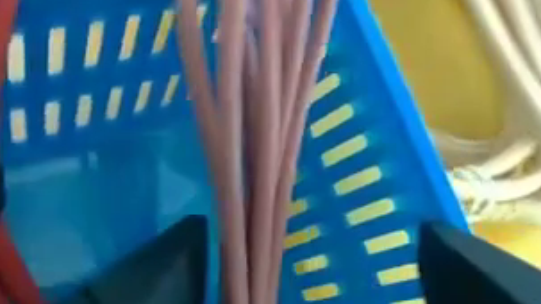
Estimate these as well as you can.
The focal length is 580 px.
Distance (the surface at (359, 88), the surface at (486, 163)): 8.5cm.
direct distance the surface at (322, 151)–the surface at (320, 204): 1.3cm.
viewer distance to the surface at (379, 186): 12.0cm.
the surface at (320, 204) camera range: 13.1cm.
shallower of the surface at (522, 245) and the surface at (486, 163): The surface at (486, 163).
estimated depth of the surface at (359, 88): 11.9cm.
